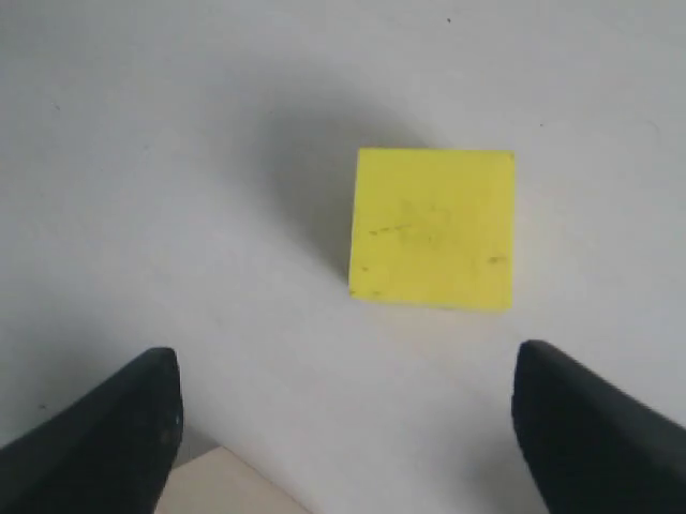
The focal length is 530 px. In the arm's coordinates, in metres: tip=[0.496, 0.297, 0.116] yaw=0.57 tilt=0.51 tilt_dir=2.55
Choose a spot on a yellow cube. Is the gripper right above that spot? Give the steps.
Yellow cube: pixel (432, 224)
Spot straight below the gripper: (401, 337)
Offset right in the picture ≈ 0.016 m
Offset up in the picture ≈ 0.047 m
Picture right, in the arm's axes = (cos(yaw), sin(yaw)) = (cos(0.57), sin(0.57)) = (0.842, 0.540)
Picture up, in the arm's axes = (-sin(yaw), cos(yaw)) = (-0.540, 0.842)
Move = offset right × picture right + offset up × picture up = 0.016 × (0.842, 0.540) + 0.047 × (-0.540, 0.842) = (-0.012, 0.048) m
New position = tip + move = (0.496, 0.297) + (-0.012, 0.048) = (0.484, 0.345) m
Distance to move = √((-0.012)² + 0.048²) = 0.049 m
Lined up (within 0.02 m)? 0.049 ≥ 0.02, so no
